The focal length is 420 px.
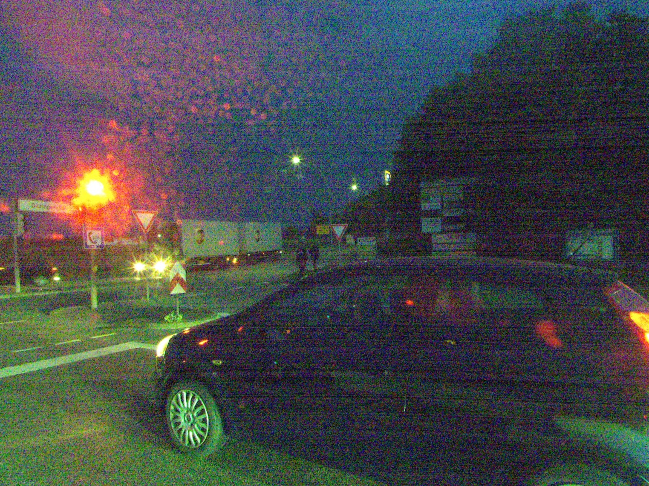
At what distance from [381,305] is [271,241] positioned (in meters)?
41.2

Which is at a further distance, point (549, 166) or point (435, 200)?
point (435, 200)

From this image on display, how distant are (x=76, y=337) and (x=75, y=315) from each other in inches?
135

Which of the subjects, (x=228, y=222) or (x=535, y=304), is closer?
(x=535, y=304)

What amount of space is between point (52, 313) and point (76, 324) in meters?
2.40

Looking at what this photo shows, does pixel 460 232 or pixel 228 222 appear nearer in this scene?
pixel 460 232

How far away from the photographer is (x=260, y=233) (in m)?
41.4

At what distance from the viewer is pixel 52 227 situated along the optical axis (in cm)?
1098

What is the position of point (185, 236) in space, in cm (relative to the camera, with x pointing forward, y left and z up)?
(3084, 1043, 46)

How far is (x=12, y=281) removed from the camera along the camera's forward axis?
2042 cm

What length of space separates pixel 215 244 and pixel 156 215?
20951 mm

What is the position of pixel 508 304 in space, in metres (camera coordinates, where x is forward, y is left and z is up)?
(2.32, -1.00, -0.33)

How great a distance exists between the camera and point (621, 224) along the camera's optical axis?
2195 cm

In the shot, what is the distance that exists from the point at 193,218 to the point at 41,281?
1203cm

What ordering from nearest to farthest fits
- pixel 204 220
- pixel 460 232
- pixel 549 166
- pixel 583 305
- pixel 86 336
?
pixel 583 305, pixel 86 336, pixel 549 166, pixel 460 232, pixel 204 220

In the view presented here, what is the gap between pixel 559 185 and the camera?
68.0 ft

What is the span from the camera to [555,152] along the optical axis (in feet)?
60.5

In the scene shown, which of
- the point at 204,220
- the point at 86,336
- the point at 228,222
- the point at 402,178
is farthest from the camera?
the point at 228,222

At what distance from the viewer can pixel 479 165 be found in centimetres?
2512

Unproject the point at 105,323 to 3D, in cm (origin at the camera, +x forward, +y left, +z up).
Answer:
(939, 508, -180)

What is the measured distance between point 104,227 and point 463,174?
20.7 m

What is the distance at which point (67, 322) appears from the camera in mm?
9590

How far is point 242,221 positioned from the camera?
1535 inches
